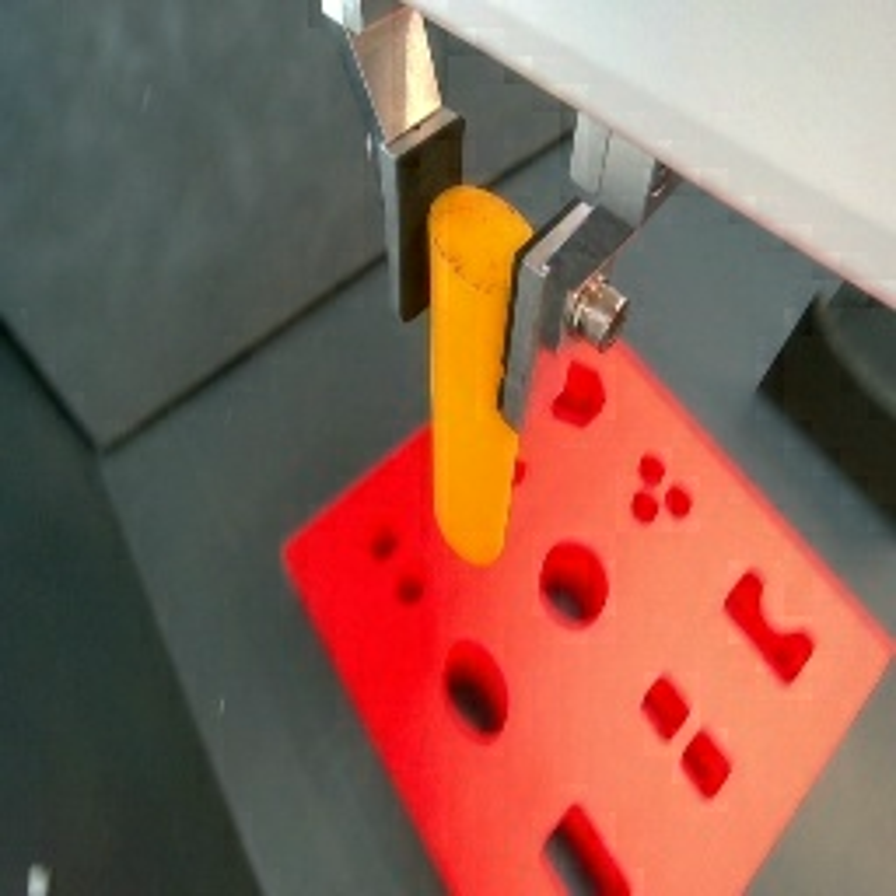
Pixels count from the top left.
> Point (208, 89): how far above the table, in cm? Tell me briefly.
It's 10.5 centimeters up.
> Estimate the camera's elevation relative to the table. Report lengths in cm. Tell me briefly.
It's 32.3 centimeters up.
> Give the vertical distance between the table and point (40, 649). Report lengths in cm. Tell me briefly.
It's 8.6 centimeters up.
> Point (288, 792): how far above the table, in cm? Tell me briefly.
Its height is 0.0 centimeters.
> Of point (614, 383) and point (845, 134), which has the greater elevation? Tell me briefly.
Point (845, 134) is higher.
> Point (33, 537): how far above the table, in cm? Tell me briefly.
Its height is 7.2 centimeters.
